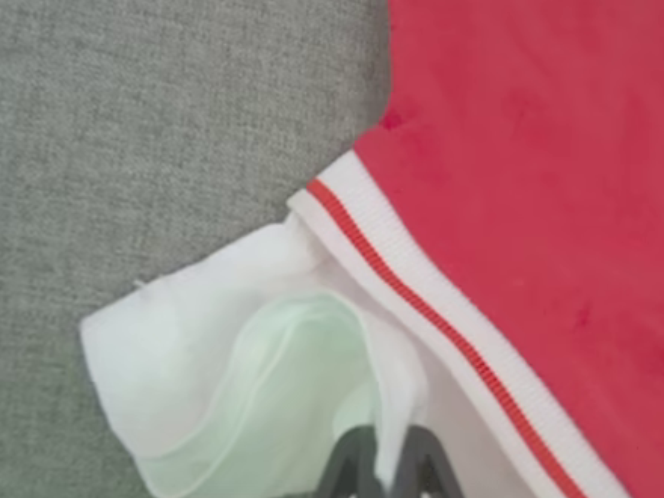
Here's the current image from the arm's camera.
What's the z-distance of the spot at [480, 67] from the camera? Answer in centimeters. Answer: Roughly 17.7cm.
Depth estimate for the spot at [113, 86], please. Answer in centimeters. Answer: Somewhere near 16.1cm.
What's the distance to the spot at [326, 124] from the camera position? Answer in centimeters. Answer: Its depth is about 17.1cm.
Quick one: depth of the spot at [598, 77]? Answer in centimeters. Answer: It's 19.0cm away.
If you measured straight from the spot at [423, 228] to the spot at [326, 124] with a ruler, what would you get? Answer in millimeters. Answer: Approximately 37mm.
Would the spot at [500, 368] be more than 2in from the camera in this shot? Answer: yes
